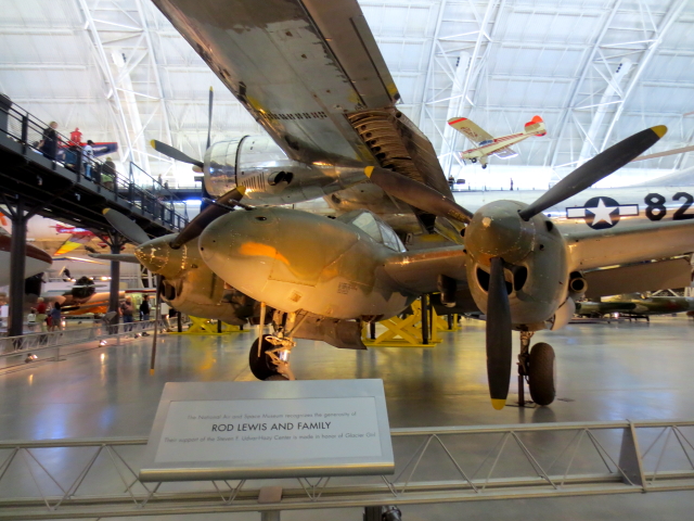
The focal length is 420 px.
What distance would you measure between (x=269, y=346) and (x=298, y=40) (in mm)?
4878

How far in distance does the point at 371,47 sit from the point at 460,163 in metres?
34.5

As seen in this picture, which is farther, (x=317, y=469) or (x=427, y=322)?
(x=427, y=322)

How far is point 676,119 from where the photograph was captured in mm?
36375

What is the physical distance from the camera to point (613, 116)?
1411 inches

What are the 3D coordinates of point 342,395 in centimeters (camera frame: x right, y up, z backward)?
(-3, -85, -266)

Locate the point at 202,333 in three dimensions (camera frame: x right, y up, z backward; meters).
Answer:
(-6.50, -3.29, -18.89)

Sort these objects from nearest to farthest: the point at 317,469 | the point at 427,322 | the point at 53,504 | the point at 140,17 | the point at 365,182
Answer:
the point at 317,469 → the point at 53,504 → the point at 365,182 → the point at 427,322 → the point at 140,17

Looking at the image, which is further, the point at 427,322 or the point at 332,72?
the point at 427,322

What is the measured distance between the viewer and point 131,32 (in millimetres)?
29797

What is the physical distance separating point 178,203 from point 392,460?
103 ft

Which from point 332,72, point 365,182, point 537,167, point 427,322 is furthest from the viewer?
point 537,167

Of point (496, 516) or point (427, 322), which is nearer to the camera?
point (496, 516)

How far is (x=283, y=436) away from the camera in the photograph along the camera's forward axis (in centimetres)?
243

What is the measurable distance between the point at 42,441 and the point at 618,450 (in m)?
5.02

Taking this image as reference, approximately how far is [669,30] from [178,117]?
3833 centimetres

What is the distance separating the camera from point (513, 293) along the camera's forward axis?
4.88 meters

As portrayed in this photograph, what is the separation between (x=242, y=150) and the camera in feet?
27.3

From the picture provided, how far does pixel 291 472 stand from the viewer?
2.26 m

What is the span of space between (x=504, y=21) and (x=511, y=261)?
1264 inches

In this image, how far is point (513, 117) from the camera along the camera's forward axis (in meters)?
37.0

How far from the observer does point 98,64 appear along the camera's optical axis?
30.0 m

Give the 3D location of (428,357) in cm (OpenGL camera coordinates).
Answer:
(227, -270, -1169)
